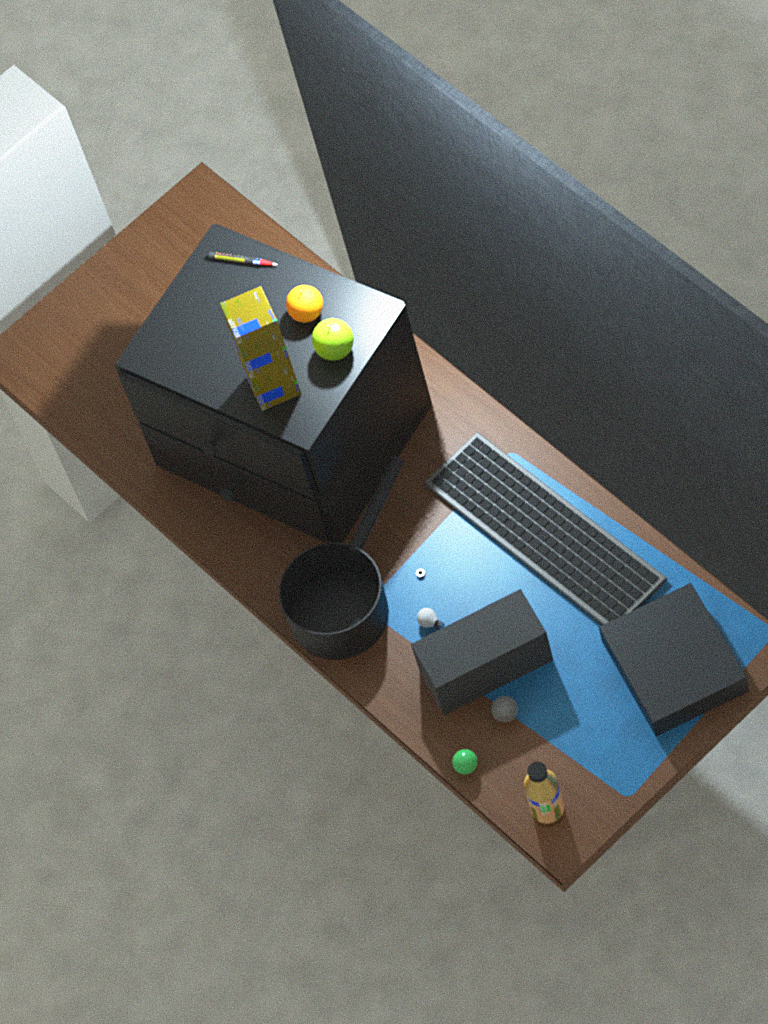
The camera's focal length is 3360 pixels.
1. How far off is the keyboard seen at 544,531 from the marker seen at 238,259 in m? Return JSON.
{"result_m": 0.67}
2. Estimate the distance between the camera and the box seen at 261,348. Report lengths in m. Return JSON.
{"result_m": 5.25}
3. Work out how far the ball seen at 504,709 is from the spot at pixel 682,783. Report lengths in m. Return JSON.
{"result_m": 1.03}
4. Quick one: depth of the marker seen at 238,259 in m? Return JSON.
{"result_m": 5.53}
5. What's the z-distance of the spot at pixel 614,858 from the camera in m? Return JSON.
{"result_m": 6.25}
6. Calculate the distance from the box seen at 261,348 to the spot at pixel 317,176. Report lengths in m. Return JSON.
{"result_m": 1.94}
